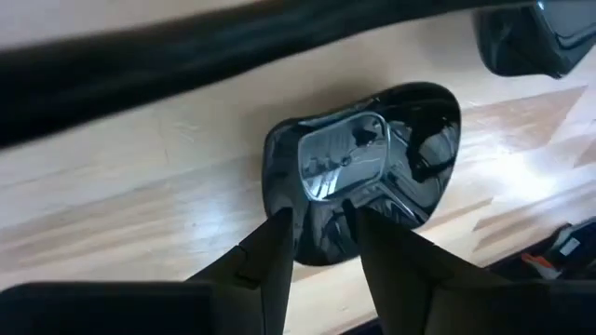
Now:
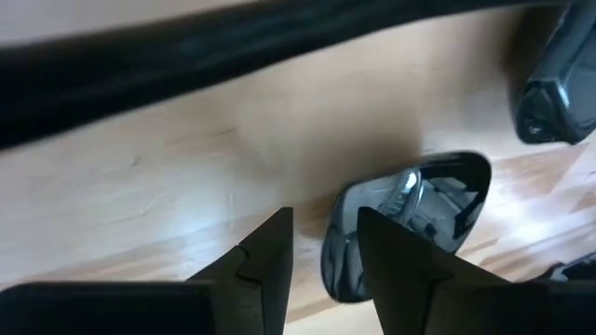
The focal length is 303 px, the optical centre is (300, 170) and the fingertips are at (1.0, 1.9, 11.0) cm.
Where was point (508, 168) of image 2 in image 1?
[494, 116]
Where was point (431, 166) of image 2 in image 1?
[390, 108]
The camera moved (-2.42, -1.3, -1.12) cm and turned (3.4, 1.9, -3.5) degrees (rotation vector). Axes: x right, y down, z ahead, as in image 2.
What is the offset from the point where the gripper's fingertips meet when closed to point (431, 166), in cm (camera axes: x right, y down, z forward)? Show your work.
Same point in image 1: (390, 108)
Lens distortion: small
With the camera's turn undone = (390, 108) rotated by (-3.4, -1.9, 3.5) degrees = (381, 132)
Disparity in x = 381 - 431 = -50 px
Pixels from centre = 381 - 300 = 81 px
Depth = (focal length * move right - pixels from centre * move ahead) / disparity = (303 * (-2.42) - 81 * (-1.12)) / (-50) = (-733.26 - (-90.72)) / (-50) = -642.54 / (-50) = 12.9 cm
Right of the camera = (x - centre x) * depth / focal length = (431 - 300) * 12.9 / 303 = 5.6 cm
Down from the camera = (y - centre y) * depth / focal length = (166 - 170) * 12.9 / 303 = -0.2 cm
Offset = (right, down, depth) - fingertips = (5.6, -0.2, 12.9) - (1.0, 1.9, 11.0) = (4.6, -2.1, 1.9) cm
If I closed now, would that point be between the fingertips? no
